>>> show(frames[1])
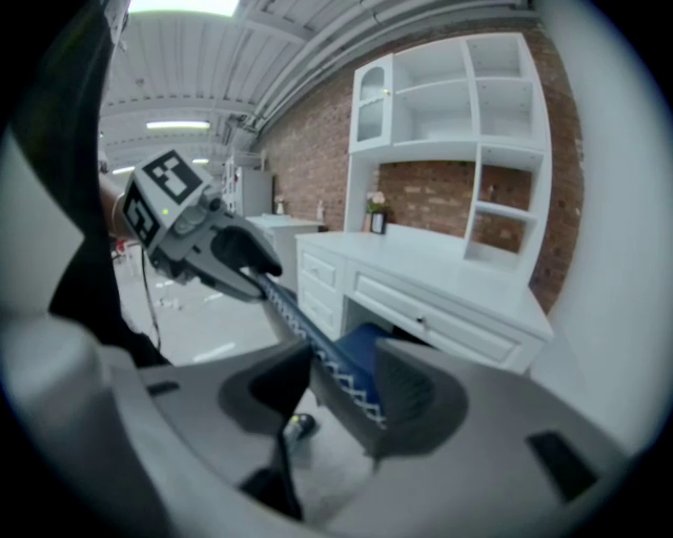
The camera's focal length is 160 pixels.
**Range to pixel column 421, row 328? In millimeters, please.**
394

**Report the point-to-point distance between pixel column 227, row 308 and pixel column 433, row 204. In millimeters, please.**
1840

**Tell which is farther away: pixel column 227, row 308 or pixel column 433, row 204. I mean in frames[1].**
pixel column 227, row 308

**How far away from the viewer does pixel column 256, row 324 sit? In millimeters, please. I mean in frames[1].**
1122

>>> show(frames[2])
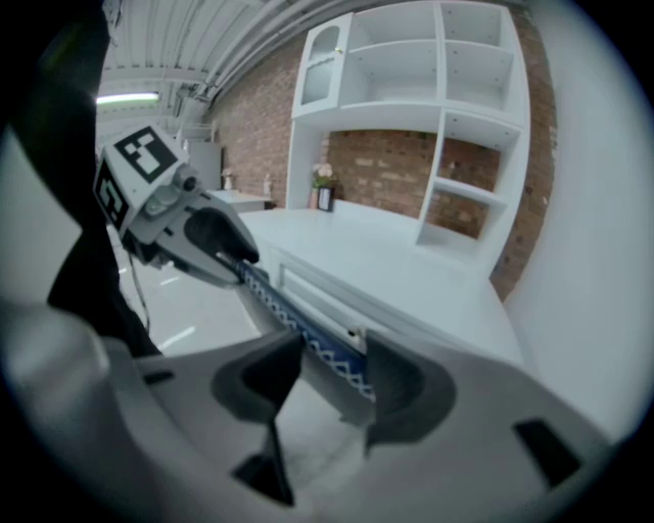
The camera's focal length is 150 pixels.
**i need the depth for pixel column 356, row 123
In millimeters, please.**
628

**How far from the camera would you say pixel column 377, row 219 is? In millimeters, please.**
788

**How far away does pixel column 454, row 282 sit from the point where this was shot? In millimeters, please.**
332

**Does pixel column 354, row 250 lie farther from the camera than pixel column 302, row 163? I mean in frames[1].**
No.

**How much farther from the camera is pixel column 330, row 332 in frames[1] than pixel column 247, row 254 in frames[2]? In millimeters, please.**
572

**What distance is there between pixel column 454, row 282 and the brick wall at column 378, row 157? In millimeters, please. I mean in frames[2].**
758

